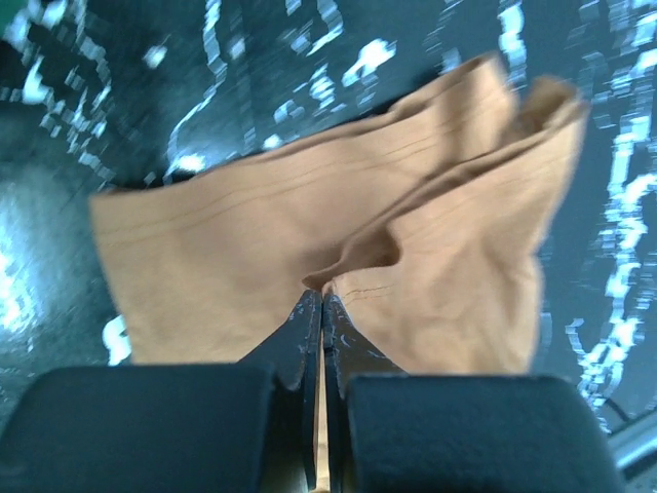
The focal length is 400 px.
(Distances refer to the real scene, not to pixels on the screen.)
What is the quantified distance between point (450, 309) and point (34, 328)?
18.8 cm

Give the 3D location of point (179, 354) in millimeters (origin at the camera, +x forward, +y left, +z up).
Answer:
(158, 60, -42)

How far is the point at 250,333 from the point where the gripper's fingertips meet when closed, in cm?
4.0

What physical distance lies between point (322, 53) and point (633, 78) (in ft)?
0.663

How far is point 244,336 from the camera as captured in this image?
168 mm

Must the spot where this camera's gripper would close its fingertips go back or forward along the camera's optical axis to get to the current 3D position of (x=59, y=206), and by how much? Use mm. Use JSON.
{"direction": "back", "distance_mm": 19}

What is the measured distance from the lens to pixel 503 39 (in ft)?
0.619

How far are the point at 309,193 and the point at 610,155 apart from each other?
0.658ft

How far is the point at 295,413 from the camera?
4.8cm

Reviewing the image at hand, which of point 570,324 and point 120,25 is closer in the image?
point 120,25

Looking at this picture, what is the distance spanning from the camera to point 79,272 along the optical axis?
0.450 ft

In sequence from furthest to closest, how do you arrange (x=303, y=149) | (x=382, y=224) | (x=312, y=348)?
1. (x=382, y=224)
2. (x=303, y=149)
3. (x=312, y=348)

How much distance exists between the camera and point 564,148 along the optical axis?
0.211 metres

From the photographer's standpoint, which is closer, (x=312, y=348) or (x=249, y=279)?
(x=312, y=348)

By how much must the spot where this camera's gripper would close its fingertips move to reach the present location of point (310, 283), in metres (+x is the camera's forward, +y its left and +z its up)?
(0.026, 0.007, 0.005)

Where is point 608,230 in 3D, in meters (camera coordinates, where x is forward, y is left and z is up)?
(0.262, -0.184, 0.013)

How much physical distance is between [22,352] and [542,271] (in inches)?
10.22

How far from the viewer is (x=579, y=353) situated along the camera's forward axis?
0.283 metres

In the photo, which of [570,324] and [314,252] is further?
[570,324]

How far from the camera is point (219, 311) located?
6.32 inches

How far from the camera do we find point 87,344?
144mm

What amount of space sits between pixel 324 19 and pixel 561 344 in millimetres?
251

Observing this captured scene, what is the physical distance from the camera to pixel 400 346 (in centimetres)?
21.2

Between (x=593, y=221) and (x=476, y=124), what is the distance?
0.410ft

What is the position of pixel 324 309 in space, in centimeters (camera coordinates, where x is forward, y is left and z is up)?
(12.3, 0.2, -1.8)

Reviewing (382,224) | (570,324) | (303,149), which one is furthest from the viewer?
(570,324)

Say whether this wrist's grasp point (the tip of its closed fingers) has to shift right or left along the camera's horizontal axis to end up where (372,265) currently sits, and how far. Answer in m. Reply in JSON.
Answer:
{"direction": "right", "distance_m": 0.021}
